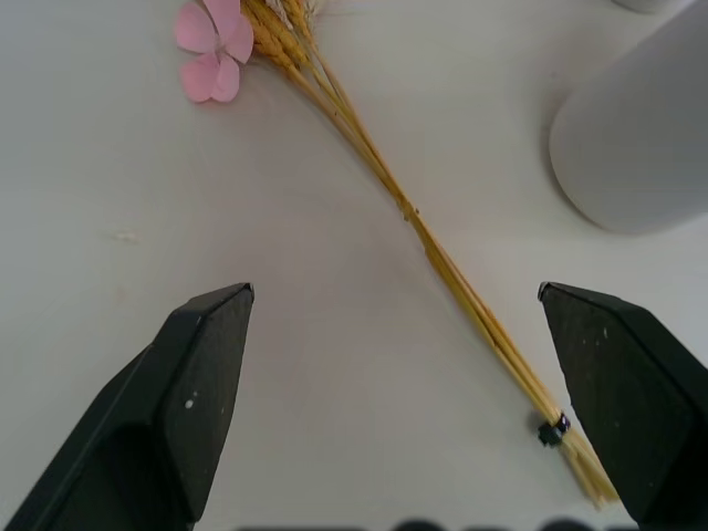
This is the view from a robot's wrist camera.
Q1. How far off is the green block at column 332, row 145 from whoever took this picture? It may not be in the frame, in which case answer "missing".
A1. missing

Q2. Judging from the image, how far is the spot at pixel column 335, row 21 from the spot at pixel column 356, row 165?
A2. About 8.0 cm.

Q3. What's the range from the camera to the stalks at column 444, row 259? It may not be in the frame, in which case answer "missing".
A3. About 18.9 cm.

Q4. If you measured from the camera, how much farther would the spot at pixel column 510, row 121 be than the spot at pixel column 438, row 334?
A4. About 3.3 cm.

